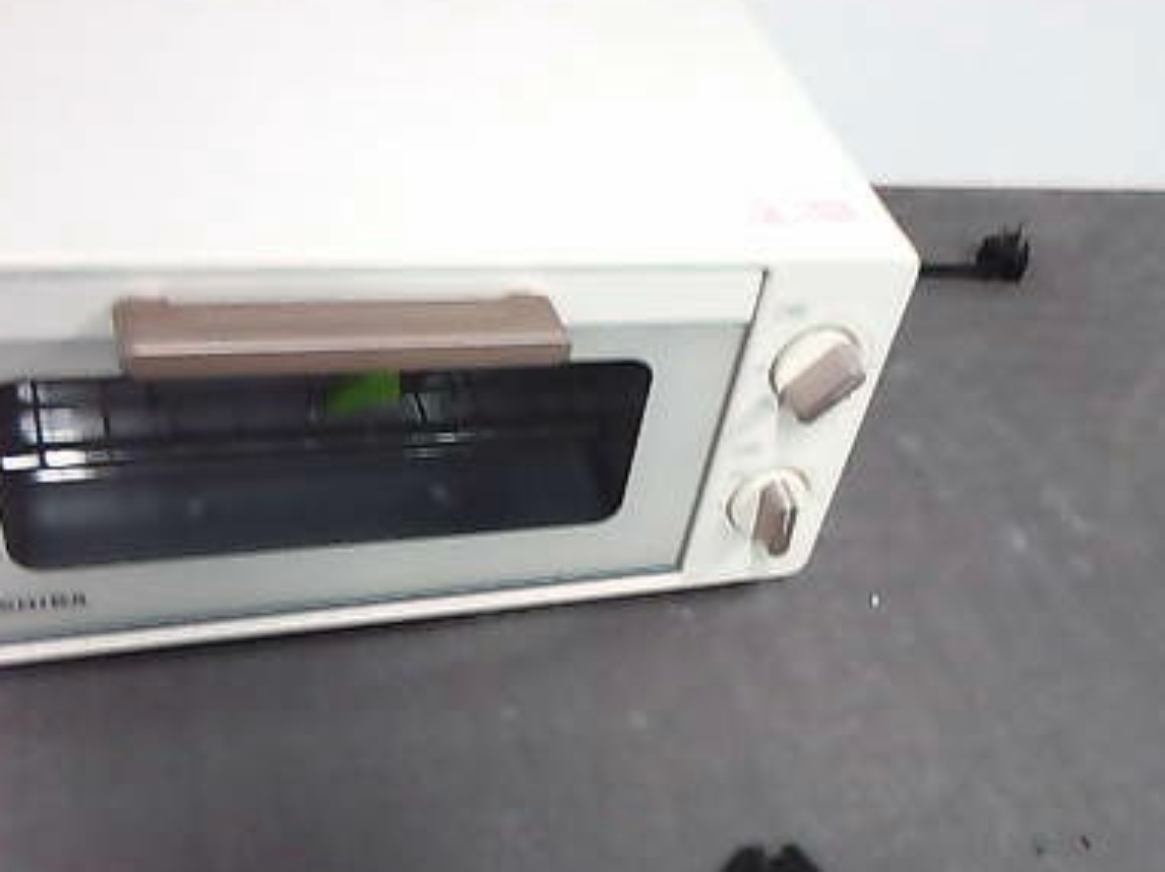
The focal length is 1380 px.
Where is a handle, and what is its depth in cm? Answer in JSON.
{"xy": [172, 339], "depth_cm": 40.3}
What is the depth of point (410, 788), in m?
0.545
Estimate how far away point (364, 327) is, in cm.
42.8
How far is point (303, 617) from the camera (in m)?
0.548
